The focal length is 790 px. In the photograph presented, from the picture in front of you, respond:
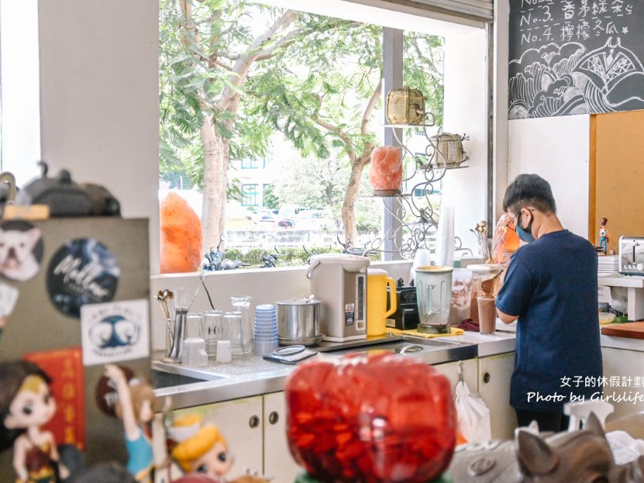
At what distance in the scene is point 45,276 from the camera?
738 millimetres

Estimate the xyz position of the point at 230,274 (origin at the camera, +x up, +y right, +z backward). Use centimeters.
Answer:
(-14, -37, -324)

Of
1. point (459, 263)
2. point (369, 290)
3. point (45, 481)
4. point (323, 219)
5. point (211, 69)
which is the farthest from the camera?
point (323, 219)

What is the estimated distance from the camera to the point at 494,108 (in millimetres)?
4501

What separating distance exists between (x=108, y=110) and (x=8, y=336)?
7.47 ft

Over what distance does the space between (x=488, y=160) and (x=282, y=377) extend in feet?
7.91

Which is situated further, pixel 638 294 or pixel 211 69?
pixel 211 69

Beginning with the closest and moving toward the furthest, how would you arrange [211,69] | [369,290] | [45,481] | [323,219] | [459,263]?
[45,481]
[369,290]
[459,263]
[211,69]
[323,219]

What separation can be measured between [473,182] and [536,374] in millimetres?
1676

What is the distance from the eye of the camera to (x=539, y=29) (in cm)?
444

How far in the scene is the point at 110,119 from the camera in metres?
2.88

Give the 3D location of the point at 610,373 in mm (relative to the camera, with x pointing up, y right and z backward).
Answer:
(-597, 1305, -3596)

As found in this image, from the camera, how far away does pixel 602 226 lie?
4257 millimetres

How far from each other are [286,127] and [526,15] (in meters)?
2.66

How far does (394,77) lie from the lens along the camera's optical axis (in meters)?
4.62

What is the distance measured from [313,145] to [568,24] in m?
2.93

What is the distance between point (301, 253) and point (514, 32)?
354cm

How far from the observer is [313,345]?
3.09 metres

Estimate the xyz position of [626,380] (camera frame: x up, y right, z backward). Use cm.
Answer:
(-62, 135, -353)

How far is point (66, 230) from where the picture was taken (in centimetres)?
75

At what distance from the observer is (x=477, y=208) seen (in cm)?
453

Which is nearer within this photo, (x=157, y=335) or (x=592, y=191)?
(x=157, y=335)

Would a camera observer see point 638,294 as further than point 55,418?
Yes
